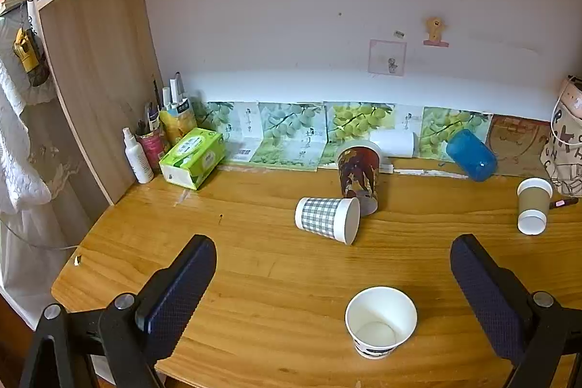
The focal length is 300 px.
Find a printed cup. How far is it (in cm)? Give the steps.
Pixel: (357, 159)
Endpoints: (339, 176), (378, 179)
Size in pixels = sqrt((378 - 339)**2 + (179 - 176)**2) = 39 px
True size ~ 6.5 cm
Distance from the camera = focal length * true size / size in pixels = 300 * 6.5 / 39 = 50.0 cm
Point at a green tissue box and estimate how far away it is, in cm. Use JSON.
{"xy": [199, 151], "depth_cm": 56.3}
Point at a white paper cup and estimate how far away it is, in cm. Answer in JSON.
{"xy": [381, 318], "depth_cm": 29.7}
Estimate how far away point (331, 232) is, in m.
0.419
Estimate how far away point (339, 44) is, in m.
0.551
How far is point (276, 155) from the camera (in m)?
0.650
